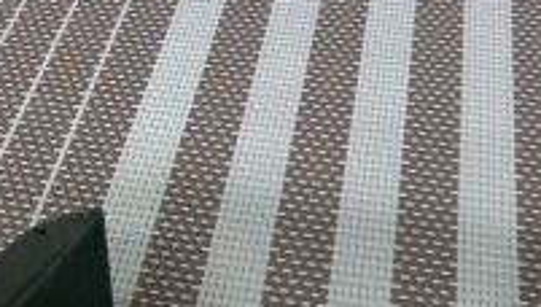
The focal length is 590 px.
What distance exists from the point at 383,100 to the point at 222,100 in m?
0.03

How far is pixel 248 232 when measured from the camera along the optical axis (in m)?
0.11

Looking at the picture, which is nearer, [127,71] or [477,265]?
[477,265]

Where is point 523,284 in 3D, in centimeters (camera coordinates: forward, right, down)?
(10.1, 4.5, 2.3)

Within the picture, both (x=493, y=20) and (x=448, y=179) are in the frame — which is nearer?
(x=448, y=179)

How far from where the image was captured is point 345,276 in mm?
104

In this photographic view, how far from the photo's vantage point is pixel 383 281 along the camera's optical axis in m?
0.10

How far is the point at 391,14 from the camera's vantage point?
0.458 ft

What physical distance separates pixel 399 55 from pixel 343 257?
5.1cm

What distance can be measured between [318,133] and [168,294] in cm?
4.5

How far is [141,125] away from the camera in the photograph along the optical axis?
0.12 m

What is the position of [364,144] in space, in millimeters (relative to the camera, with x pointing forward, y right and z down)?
(119, 19, -2)

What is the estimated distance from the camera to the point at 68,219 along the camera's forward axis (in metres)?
0.08

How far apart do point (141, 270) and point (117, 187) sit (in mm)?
19

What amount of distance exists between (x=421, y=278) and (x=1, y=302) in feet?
0.23

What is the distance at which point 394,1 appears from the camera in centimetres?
14.2

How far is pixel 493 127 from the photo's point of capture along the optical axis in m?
0.12

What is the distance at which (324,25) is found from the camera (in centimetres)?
13.8

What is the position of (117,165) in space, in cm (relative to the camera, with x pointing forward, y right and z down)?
(11.9, -3.1, 0.3)

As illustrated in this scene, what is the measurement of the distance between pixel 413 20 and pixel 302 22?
0.03 metres
